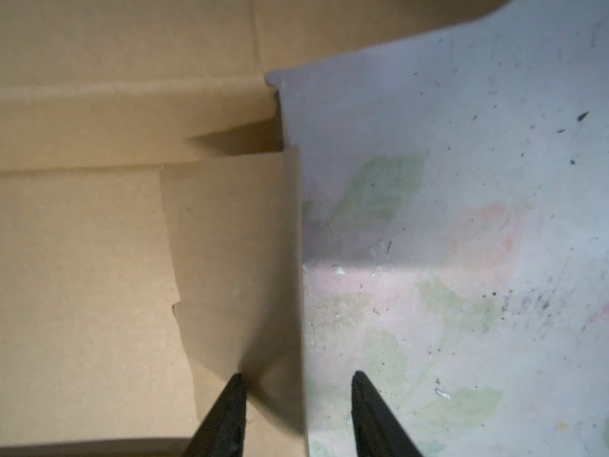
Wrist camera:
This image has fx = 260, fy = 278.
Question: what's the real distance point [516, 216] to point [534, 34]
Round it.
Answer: From point [516, 216] to point [534, 34] it is 0.08 m.

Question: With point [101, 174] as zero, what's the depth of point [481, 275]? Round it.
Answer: Depth-wise, point [481, 275] exceeds point [101, 174] by 0.03 m.

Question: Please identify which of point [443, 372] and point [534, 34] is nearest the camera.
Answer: Between point [443, 372] and point [534, 34], the one more in the foreground is point [534, 34].

